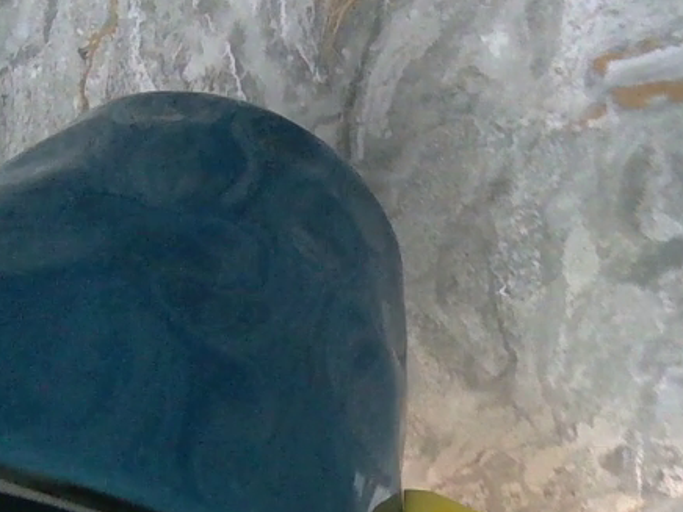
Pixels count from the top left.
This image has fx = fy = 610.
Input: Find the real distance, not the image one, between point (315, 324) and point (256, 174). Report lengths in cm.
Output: approx. 2.8 cm
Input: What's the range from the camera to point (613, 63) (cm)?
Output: approx. 13.1 cm
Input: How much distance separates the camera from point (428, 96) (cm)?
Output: approx. 15.1 cm
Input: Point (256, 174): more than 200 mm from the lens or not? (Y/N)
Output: N
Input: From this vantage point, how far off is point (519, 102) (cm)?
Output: approx. 14.2 cm
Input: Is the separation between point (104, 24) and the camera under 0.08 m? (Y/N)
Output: N
